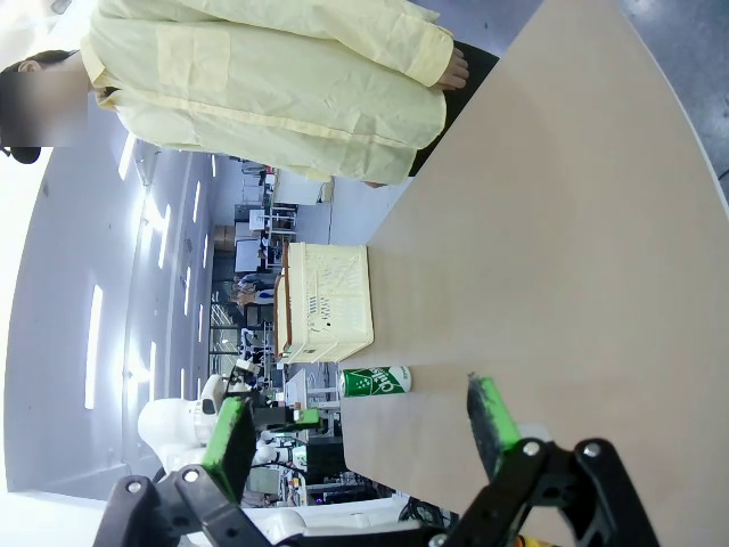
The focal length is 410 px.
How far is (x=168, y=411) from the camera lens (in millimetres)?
637

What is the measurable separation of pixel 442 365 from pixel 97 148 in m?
3.435

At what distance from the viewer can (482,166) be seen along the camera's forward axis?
536 mm

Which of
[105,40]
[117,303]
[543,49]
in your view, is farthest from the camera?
[117,303]

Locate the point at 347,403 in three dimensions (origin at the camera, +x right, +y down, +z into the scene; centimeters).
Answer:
(-5.0, 37.1, 118.6)

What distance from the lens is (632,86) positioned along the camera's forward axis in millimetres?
280

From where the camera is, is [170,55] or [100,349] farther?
[100,349]

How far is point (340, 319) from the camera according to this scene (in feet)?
3.138

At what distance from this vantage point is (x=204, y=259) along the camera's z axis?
5024 millimetres

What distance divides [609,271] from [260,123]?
0.561 meters

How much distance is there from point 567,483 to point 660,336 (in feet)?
0.848

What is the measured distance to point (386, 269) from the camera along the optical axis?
90.1 centimetres

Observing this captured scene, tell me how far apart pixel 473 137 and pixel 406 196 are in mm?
259

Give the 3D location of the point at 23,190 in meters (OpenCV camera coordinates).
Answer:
(-2.096, -0.549, 1.828)

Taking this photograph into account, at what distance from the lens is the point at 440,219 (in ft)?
2.158

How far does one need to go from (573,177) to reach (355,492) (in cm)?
389.4

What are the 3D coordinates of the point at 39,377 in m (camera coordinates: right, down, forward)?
(-2.064, 0.618, 1.945)

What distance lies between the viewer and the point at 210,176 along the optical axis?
501.7 centimetres

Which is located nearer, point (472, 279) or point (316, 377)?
point (472, 279)

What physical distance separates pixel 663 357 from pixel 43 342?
9.691 ft

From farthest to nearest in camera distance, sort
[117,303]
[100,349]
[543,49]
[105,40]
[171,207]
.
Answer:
[171,207]
[117,303]
[100,349]
[105,40]
[543,49]

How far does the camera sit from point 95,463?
8.652ft

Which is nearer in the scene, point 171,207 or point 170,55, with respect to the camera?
point 170,55
